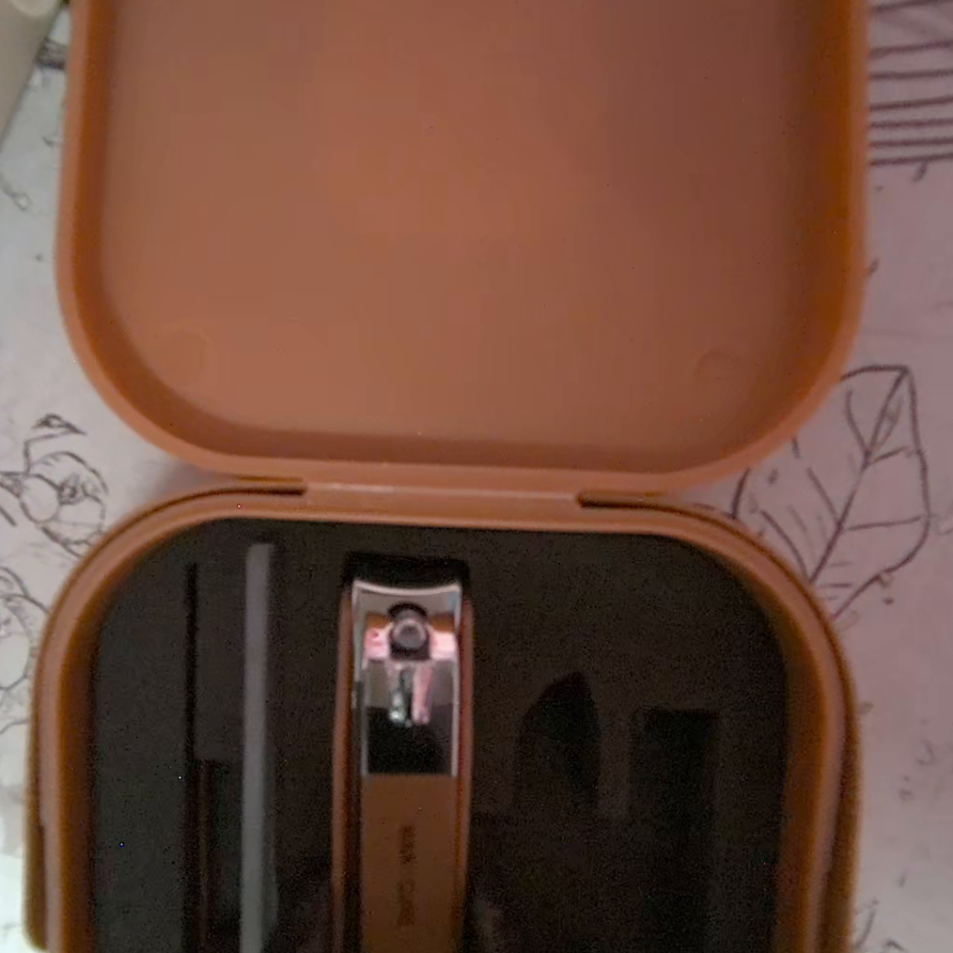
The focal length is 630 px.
Farther from the gripper's fingertips: the metal clipper at x=405, y=773 or the black foam at x=640, y=618?
Answer: the black foam
Can you tell me if the open tan case at x=62, y=822 is right or left of the black foam at x=640, y=618 in this shot?
Answer: left
Ignoring left and right, is the black foam at x=640, y=618 up or down from the open tan case at x=62, y=822 in the picture?
Answer: up
